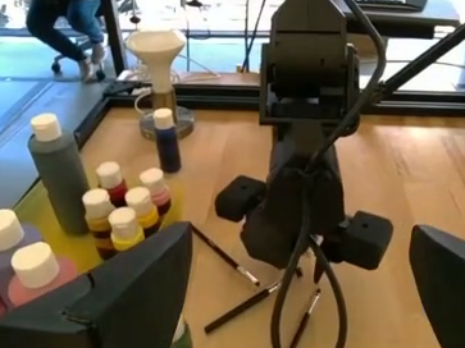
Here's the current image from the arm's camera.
**Question:** Would a gripper entering from the left border of the photo reach the tall grey squeeze bottle located at <54, 147> sooner than one entering from the right border?
(a) no
(b) yes
**Answer:** b

**Question:** If horizontal pixel positions are counted from the image's left edge, is the tall grey squeeze bottle located at <54, 147>'s value larger or smaller than the gripper's?
(a) larger
(b) smaller
**Answer:** b

**Question:** Trimming the picture strip by strip from its top, does the purple bottle located at <8, 234> survive longer than the tall grey squeeze bottle located at <54, 147>?
(a) no
(b) yes
**Answer:** b

**Question:** In normalised coordinates running from -1 at the left edge to +1 at the right edge, is the purple bottle located at <8, 234>'s horizontal coordinate negative or positive?
(a) positive
(b) negative
**Answer:** b

**Question:** Would the NumPy slice img[:, img.shape[1] // 2:] include the purple bottle located at <8, 234>?
(a) no
(b) yes
**Answer:** a

